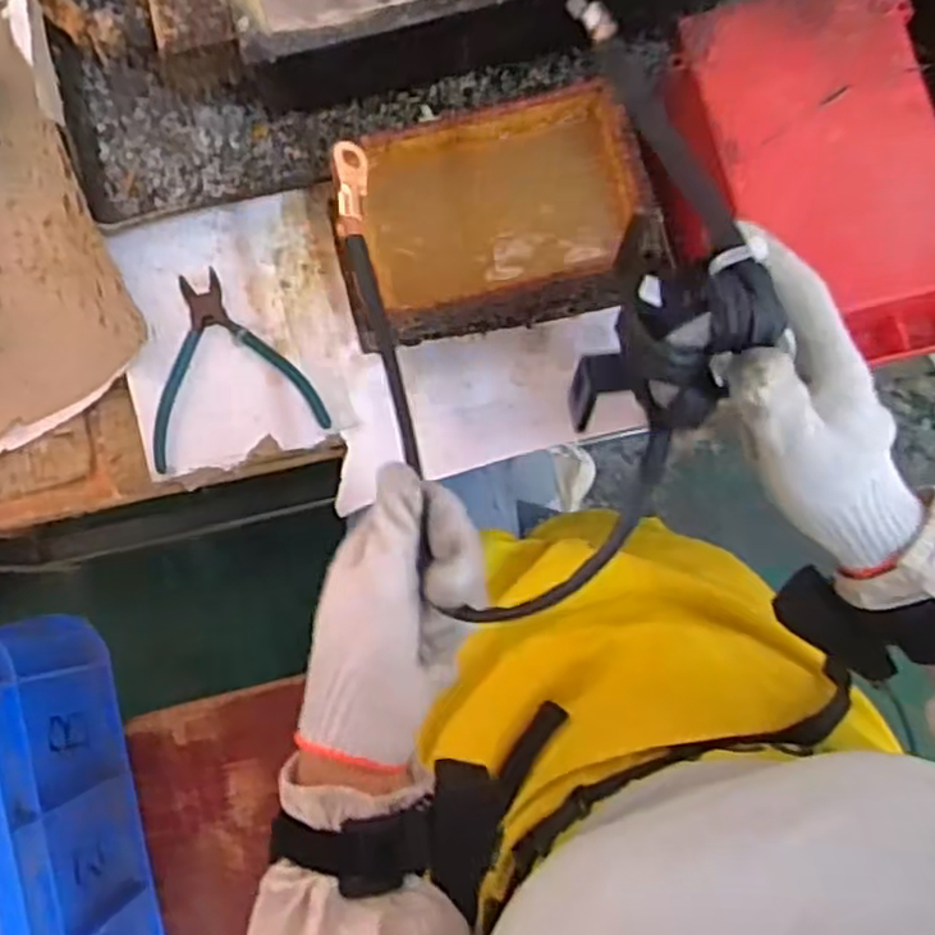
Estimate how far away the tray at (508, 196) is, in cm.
59.4
